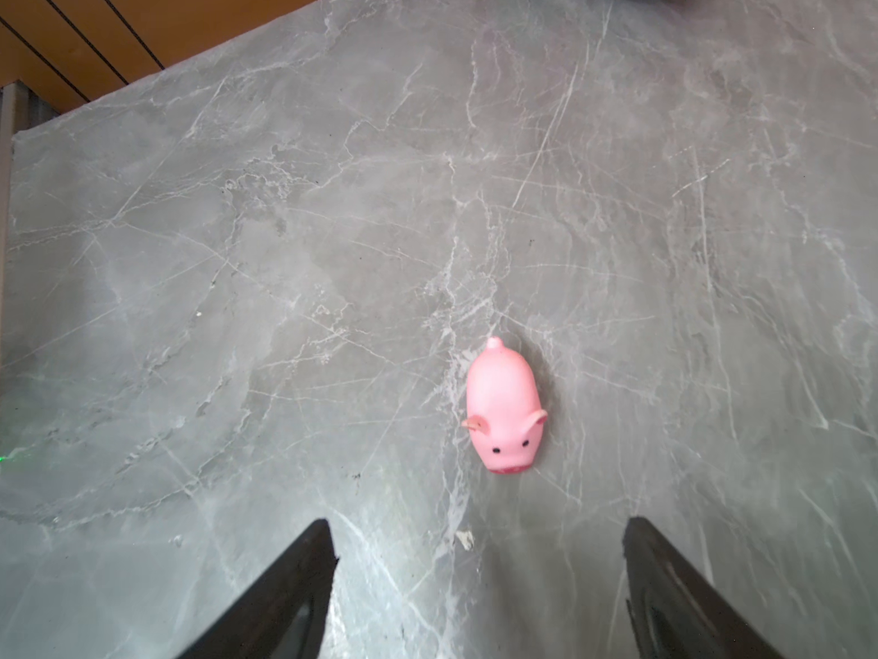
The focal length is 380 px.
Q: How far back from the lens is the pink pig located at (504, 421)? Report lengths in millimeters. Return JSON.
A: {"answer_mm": 144}
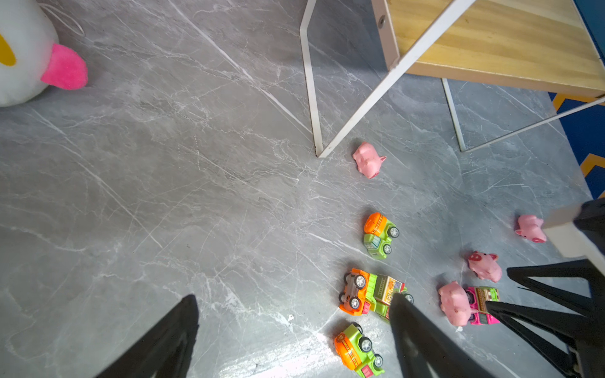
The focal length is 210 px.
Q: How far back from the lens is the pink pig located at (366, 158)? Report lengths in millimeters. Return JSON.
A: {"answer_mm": 288}
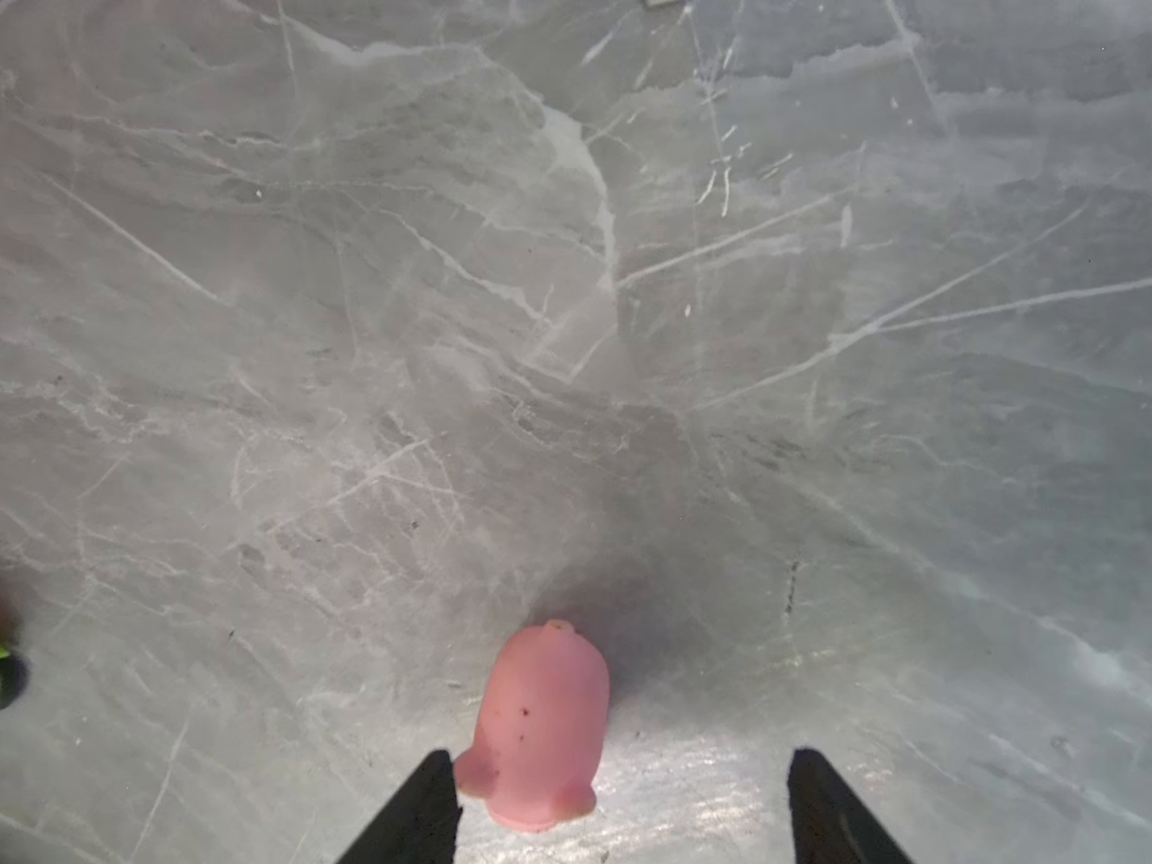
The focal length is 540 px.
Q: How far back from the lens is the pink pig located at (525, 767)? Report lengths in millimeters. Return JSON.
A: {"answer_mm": 120}
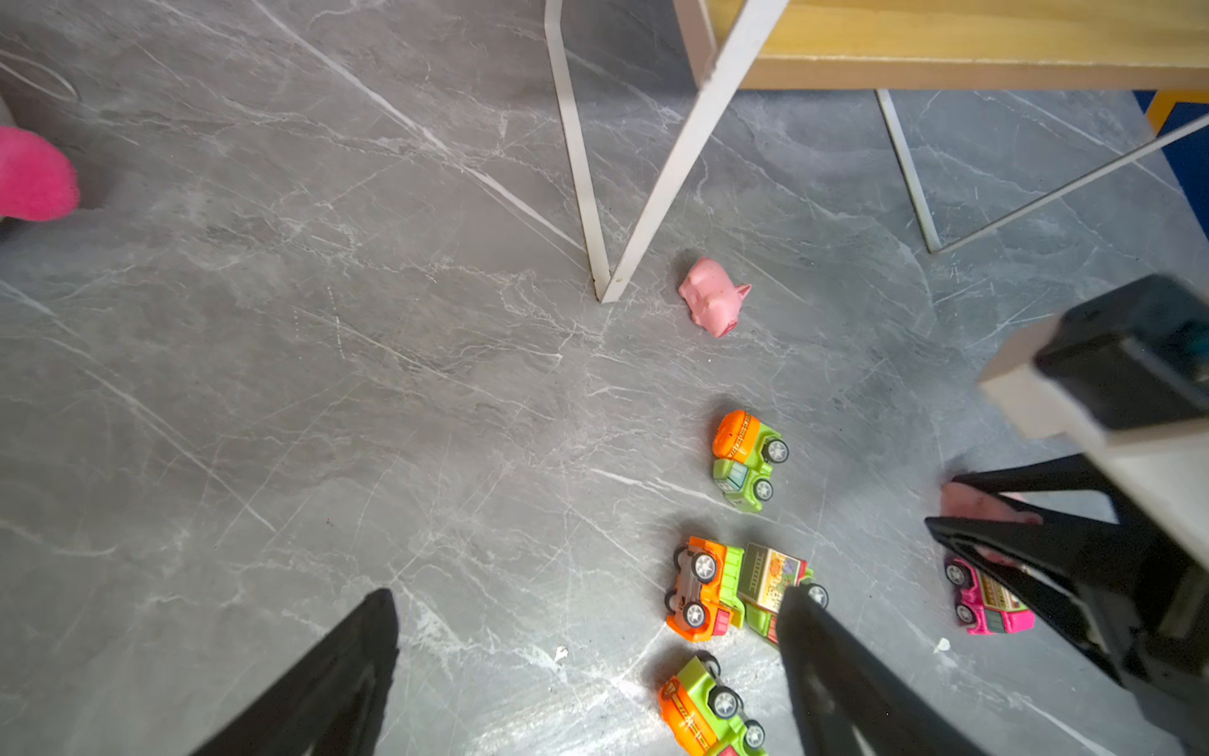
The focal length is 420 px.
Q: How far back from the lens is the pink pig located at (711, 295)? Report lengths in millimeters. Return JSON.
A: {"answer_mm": 259}
